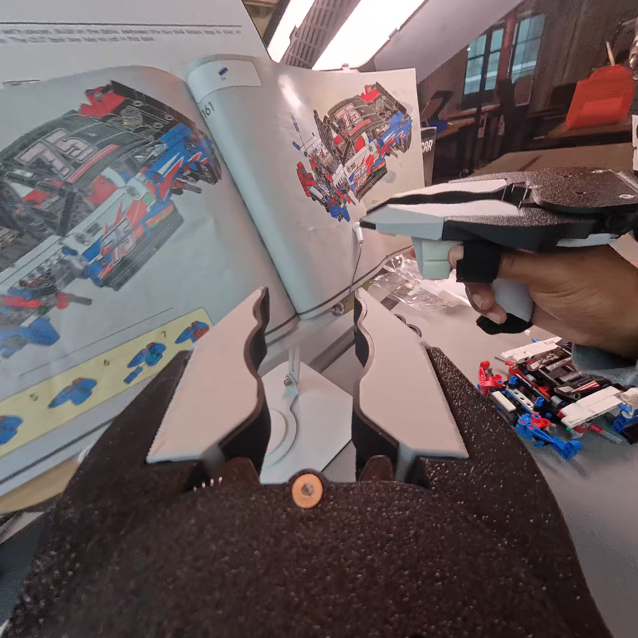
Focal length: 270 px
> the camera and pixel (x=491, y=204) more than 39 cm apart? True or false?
False.
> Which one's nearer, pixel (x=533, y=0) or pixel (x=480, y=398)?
Pixel (x=480, y=398).
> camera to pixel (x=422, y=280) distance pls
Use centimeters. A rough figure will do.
50 cm.
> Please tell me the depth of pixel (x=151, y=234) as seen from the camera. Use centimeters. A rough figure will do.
17 cm.
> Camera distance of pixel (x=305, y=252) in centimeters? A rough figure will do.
22 cm.
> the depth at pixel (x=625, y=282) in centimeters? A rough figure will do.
16 cm.
